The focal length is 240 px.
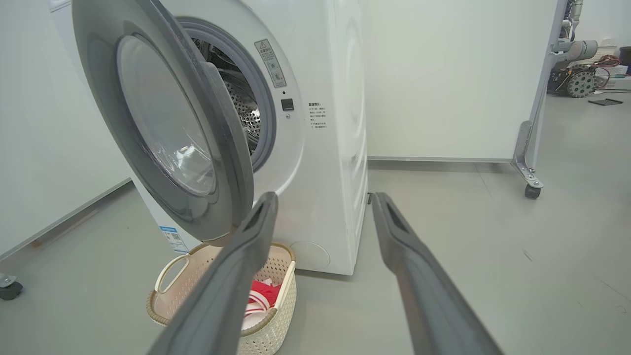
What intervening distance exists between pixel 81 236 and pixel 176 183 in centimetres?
91.8

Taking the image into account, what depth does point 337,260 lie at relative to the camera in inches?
23.62

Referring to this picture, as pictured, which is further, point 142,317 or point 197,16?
point 142,317

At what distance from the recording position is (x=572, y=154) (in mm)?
1043

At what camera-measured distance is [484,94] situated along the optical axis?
0.868 m

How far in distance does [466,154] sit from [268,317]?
985mm

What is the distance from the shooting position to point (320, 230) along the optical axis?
562mm

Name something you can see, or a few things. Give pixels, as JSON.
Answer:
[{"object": "drum", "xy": [243, 106]}]

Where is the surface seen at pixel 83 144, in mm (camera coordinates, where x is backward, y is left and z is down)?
(-927, 907, -126)

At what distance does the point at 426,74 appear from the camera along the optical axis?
88.8 cm

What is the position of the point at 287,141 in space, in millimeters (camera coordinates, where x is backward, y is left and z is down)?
(-484, 50, -69)

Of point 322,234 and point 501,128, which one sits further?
point 501,128

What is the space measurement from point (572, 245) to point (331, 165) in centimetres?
72.5

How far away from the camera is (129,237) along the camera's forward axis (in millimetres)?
961

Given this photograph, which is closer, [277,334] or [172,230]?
[277,334]

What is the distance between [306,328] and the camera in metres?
0.544

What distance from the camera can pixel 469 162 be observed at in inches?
42.76

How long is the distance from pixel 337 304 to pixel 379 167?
74.0cm
